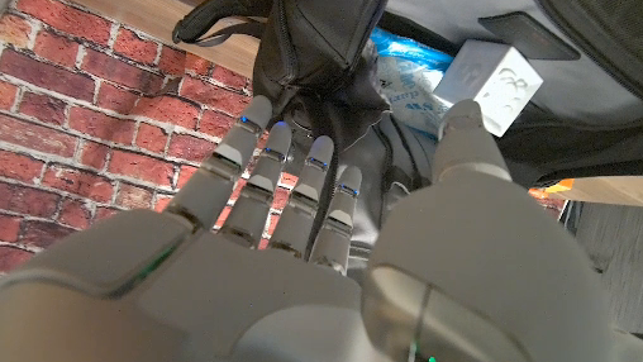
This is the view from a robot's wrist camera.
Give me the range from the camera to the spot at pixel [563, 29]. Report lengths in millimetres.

152

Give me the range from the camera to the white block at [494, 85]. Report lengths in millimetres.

232

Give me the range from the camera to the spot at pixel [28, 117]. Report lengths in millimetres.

657

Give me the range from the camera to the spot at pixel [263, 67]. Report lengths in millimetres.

318

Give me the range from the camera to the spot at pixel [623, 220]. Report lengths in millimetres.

1547

